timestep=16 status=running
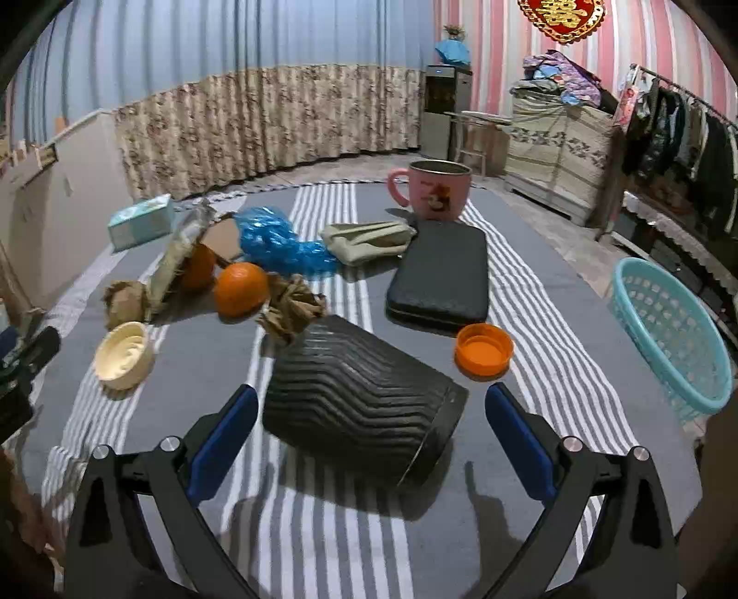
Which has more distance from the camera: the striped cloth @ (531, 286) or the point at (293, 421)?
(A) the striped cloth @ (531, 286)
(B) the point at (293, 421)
(A) the striped cloth @ (531, 286)
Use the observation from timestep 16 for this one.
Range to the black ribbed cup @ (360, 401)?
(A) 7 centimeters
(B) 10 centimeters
(B) 10 centimeters
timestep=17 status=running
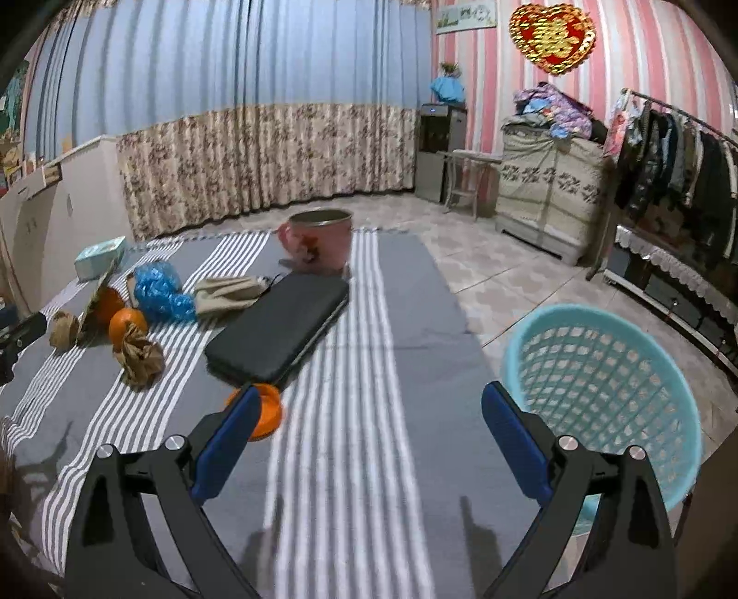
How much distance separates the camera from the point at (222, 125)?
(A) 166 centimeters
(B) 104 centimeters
(A) 166 centimeters
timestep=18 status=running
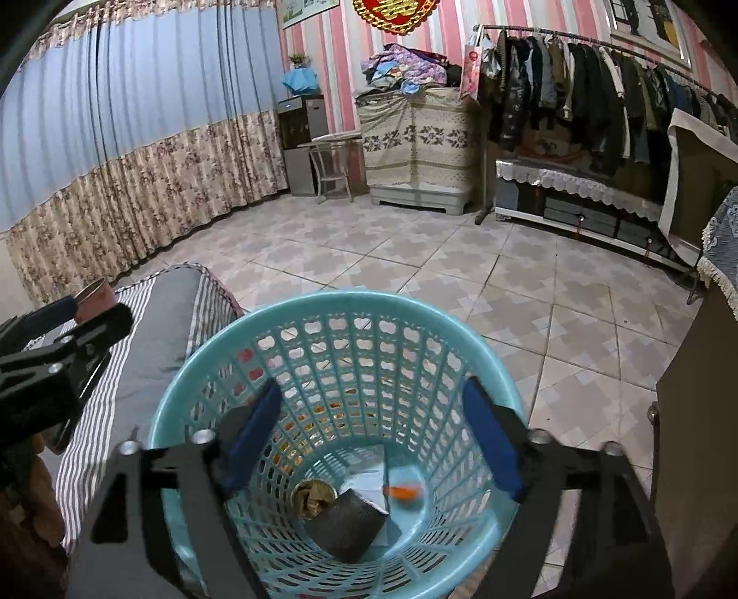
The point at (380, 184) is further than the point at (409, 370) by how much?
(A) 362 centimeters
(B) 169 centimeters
(B) 169 centimeters
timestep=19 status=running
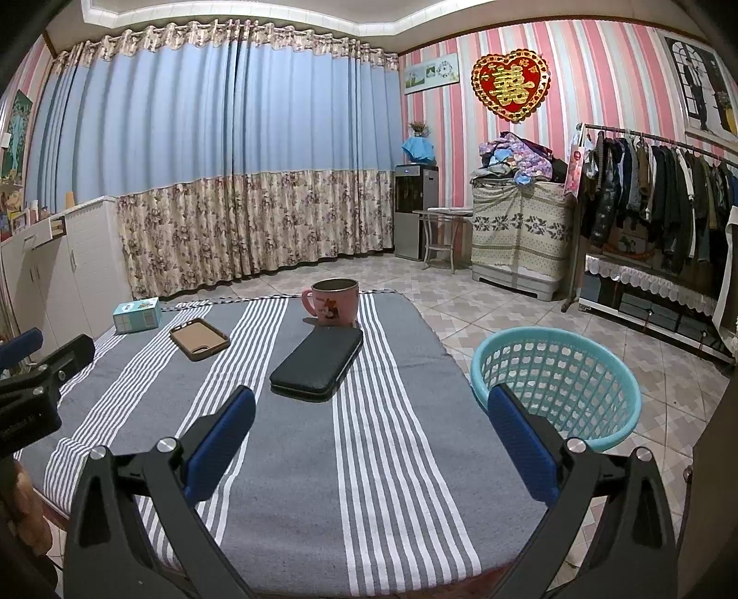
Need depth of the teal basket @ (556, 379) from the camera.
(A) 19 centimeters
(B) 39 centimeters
(B) 39 centimeters
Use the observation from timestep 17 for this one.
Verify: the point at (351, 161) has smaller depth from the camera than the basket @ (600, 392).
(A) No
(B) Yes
(A) No
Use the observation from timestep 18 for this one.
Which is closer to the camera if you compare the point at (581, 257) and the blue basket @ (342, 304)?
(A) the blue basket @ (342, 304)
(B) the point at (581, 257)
(A) the blue basket @ (342, 304)
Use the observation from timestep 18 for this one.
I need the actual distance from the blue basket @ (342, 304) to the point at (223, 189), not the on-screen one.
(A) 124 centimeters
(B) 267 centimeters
(B) 267 centimeters
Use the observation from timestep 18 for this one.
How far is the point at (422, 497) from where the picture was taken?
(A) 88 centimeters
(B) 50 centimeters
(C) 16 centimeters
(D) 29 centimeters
(D) 29 centimeters
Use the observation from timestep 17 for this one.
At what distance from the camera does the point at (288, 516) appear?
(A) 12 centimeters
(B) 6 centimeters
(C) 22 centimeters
(A) 12 centimeters
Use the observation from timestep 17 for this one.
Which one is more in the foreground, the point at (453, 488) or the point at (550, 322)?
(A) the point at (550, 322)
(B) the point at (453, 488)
(B) the point at (453, 488)
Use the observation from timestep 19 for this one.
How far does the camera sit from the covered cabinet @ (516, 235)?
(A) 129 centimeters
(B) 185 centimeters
(B) 185 centimeters
